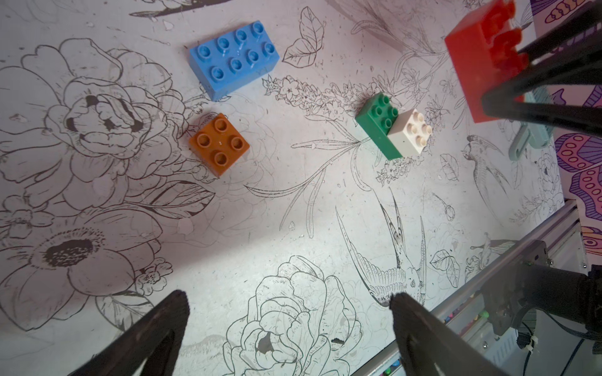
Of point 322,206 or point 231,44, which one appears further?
point 322,206

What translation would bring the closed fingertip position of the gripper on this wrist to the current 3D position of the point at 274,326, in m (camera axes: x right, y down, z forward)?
(-0.015, 0.065, 0.089)

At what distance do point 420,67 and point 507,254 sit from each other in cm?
31.4

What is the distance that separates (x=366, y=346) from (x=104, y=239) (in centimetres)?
25.2

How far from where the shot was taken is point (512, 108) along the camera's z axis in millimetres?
130

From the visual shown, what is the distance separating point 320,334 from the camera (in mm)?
201

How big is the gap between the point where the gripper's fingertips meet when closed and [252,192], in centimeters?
10.3

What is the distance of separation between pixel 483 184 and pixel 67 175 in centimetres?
48.2

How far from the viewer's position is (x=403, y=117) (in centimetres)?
22.0

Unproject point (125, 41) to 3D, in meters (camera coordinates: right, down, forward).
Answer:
(-0.119, -0.096, 0.151)

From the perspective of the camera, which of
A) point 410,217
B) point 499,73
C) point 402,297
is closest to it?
point 402,297

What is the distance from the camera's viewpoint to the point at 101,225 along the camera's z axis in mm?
141

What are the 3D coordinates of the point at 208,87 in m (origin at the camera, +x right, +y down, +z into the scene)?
(-0.063, -0.070, 0.162)

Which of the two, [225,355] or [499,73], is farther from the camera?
[225,355]

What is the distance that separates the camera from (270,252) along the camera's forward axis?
0.609 ft

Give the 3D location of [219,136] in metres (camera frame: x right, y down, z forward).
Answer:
(-0.053, -0.033, 0.154)

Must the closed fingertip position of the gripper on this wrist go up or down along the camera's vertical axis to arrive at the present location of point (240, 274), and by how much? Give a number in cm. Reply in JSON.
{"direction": "down", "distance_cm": 1.9}

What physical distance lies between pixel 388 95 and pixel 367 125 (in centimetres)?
6.1

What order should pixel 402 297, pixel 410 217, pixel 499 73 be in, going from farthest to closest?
pixel 410 217
pixel 499 73
pixel 402 297

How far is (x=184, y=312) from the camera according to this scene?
0.094 m

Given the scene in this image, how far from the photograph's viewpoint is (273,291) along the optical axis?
18.5 centimetres

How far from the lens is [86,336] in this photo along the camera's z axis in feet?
0.443

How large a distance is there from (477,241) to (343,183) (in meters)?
0.255

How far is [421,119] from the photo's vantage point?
21.7 centimetres

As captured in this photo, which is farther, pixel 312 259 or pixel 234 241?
pixel 312 259

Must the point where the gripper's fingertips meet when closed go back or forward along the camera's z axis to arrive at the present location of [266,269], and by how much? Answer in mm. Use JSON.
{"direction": "forward", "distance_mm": 88}

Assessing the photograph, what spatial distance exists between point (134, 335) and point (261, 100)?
0.170 m
